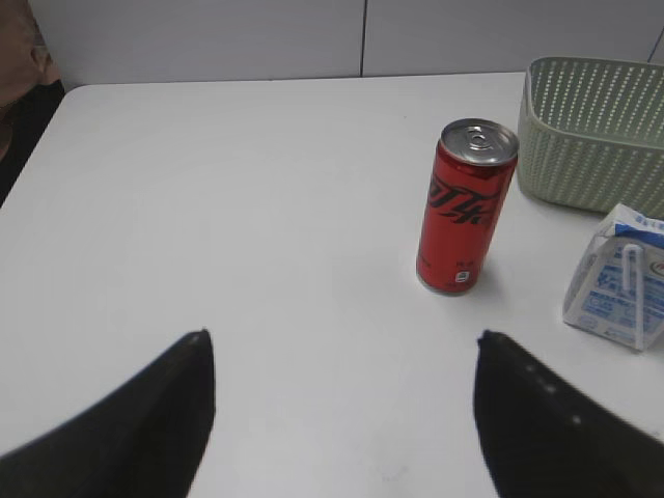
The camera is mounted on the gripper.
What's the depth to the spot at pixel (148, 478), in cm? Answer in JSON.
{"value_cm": 8.5}
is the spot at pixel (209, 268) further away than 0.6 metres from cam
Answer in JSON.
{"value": false}
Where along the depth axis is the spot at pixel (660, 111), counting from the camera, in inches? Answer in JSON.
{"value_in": 22.0}
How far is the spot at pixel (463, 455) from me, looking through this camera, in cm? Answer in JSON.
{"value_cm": 34.0}
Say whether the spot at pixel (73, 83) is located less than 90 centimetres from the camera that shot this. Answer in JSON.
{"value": true}
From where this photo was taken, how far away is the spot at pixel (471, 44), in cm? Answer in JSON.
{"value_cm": 66.9}
